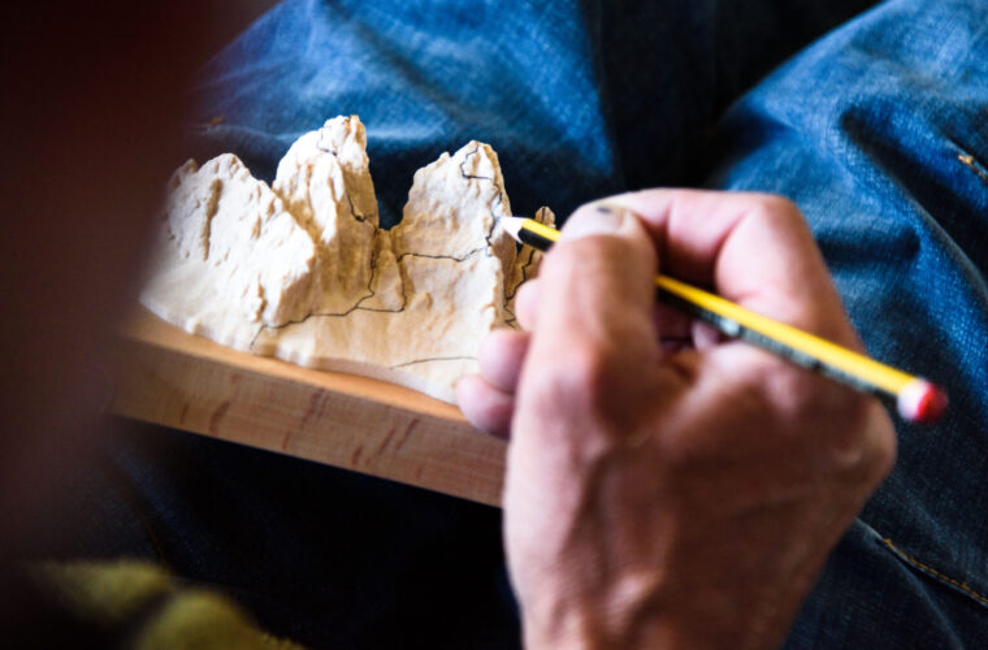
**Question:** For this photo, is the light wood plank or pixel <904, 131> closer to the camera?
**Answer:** the light wood plank

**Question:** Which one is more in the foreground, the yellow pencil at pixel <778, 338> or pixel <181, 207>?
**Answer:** the yellow pencil at pixel <778, 338>

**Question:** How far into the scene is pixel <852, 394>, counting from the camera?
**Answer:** approx. 33.6 cm

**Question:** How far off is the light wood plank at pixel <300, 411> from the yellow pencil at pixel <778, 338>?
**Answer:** approx. 18.7 cm

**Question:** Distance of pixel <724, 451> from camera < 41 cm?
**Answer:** yes

